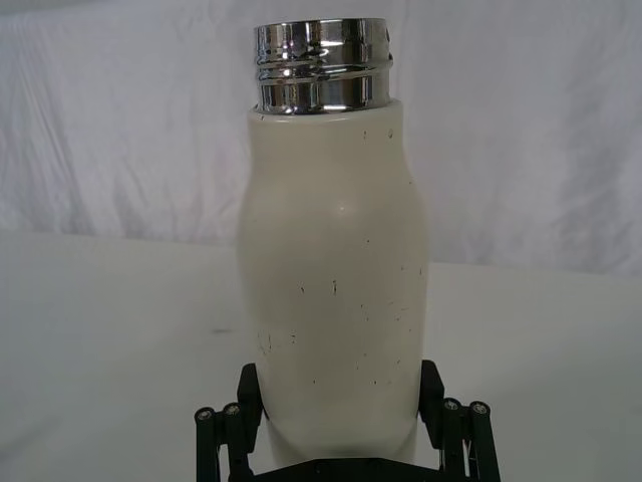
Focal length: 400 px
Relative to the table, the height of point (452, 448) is 0.107 m.
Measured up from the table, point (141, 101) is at 0.186 m.
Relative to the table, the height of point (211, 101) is 0.180 m.
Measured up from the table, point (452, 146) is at 0.118 m.
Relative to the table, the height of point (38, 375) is 0.000 m.
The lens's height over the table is 0.219 m.
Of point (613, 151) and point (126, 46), point (126, 46) is higher.
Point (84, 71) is 0.230 m above the table.
